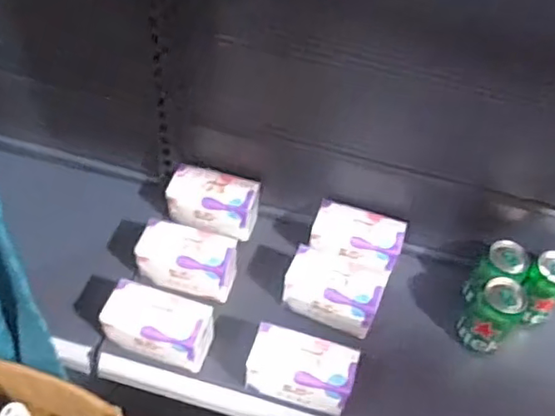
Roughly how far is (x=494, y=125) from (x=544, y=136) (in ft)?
0.209

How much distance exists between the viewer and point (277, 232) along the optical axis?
91.8 centimetres

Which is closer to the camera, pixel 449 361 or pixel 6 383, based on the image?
pixel 6 383

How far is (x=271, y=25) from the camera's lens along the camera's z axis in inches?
29.44

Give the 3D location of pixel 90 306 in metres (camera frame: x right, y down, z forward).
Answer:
(-0.271, 0.142, 0.840)

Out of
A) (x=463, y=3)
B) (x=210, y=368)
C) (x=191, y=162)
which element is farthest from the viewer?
(x=191, y=162)

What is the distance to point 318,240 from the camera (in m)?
0.839

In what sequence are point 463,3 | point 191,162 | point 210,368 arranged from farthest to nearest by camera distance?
point 191,162 → point 210,368 → point 463,3

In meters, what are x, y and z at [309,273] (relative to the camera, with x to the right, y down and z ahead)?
(0.043, 0.088, 0.785)

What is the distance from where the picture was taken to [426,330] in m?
0.860

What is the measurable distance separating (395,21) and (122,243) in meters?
0.515

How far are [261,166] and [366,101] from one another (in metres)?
0.187

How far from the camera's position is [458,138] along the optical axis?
0.806m

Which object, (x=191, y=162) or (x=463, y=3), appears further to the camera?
(x=191, y=162)

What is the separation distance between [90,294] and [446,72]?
582 mm

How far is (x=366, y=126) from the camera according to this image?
2.710ft

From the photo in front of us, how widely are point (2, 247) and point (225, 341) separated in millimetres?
362

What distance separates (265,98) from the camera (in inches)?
32.22

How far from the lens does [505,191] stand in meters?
0.826

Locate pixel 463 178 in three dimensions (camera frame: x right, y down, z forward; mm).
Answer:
(267, -42, 837)

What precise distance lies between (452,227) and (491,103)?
19.7 cm

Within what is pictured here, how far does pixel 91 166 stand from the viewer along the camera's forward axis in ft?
2.918

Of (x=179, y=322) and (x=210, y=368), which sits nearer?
(x=179, y=322)
